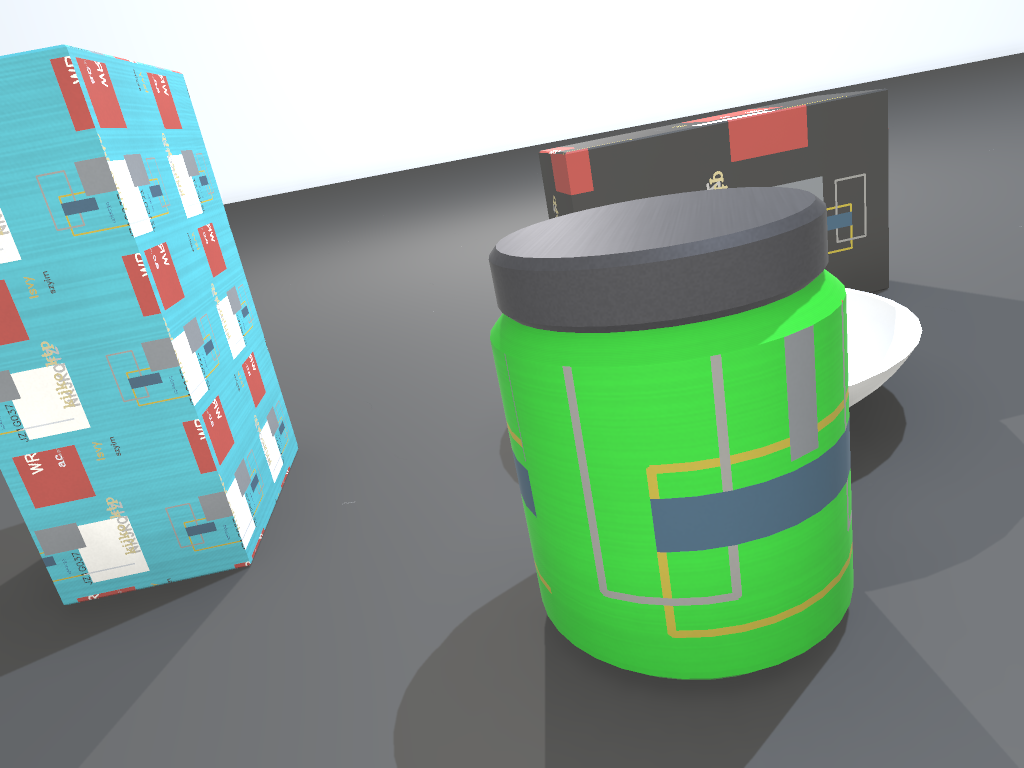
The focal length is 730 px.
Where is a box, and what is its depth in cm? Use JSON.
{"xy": [126, 333], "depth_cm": 21.9}
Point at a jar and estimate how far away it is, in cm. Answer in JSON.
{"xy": [681, 426], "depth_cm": 13.7}
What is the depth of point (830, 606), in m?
0.162
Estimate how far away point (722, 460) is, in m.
0.140
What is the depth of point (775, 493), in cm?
14.4
